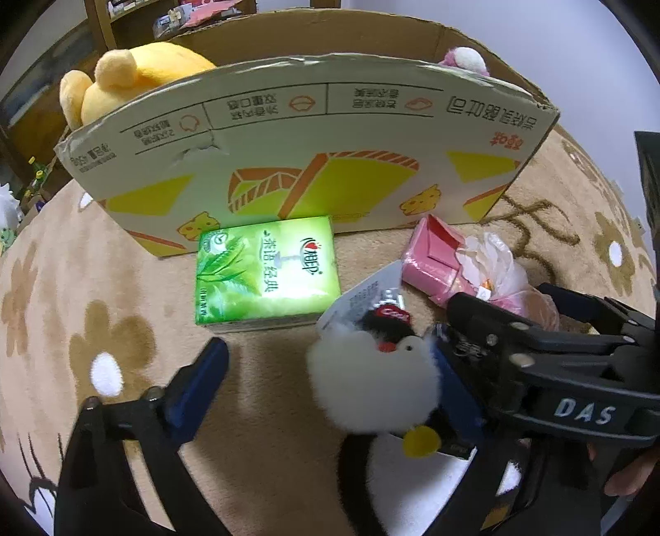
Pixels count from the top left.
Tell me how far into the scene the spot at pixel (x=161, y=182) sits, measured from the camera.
About 8.9 centimetres.
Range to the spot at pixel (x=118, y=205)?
About 9.2 centimetres.
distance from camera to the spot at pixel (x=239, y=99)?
About 6.5 centimetres.
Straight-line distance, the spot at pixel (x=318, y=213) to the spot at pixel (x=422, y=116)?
About 7.3 centimetres.
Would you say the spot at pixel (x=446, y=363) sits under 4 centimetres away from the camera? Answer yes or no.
No.
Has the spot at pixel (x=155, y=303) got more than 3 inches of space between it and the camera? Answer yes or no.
Yes.
